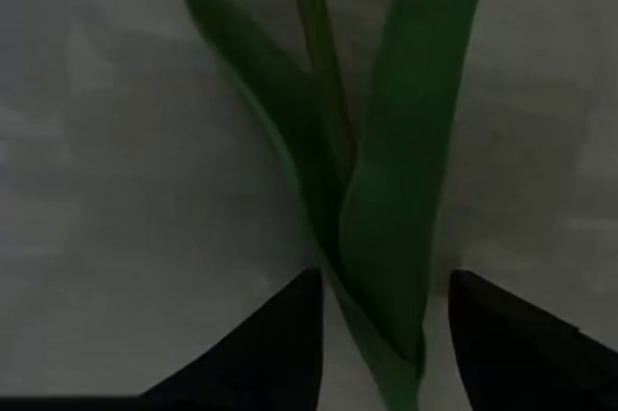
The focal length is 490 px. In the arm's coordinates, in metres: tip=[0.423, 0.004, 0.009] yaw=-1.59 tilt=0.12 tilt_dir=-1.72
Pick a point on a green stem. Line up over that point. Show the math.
Green stem: pixel (386, 231)
Where the gripper would land: (385, 285)
Offset right in the picture ≈ 0.000 m
Offset up in the picture ≈ 0.013 m
Picture right, in the arm's axes = (cos(yaw), sin(yaw)) = (cos(-1.59), sin(-1.59)) = (-0.019, -1.000)
Picture up, in the arm's axes = (-sin(yaw), cos(yaw)) = (1.000, -0.019)
Move = offset right × picture right + offset up × picture up = 0.000 × (-0.019, -1.000) + 0.013 × (1.000, -0.019) = (0.013, 0.000) m
New position = tip + move = (0.423, 0.004) + (0.013, 0.000) = (0.436, 0.004) m
Length of the move = √(0.013² + 0.000²) = 0.013 m
Already lined up (within 0.02 m)? 0.013 < 0.02, so yes
